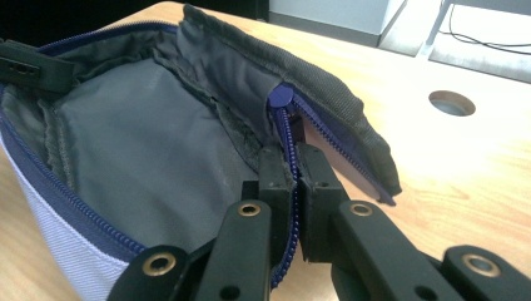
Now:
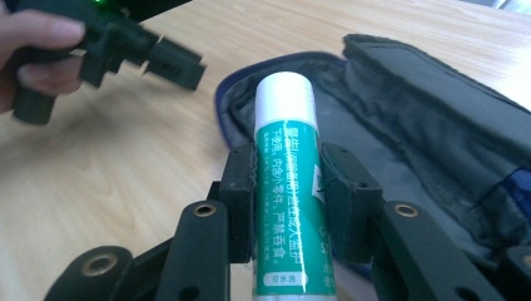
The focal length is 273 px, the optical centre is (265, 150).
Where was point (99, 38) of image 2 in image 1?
out of view
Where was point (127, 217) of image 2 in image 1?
out of view
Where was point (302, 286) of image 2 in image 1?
out of view
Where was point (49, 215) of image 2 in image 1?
out of view
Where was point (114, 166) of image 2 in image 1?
out of view
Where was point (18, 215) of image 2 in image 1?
out of view
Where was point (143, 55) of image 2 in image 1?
moved
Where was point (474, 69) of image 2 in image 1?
hidden
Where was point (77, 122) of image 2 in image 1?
out of view
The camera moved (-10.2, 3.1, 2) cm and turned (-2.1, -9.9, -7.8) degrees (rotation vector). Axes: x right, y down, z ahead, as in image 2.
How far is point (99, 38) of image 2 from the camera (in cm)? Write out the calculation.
In image 1: out of view, so can't triangulate
Depth by eye ≈ 17.0 cm
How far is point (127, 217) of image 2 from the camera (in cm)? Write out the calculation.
In image 1: out of view, so can't triangulate
Depth by eye ≈ 19.4 cm
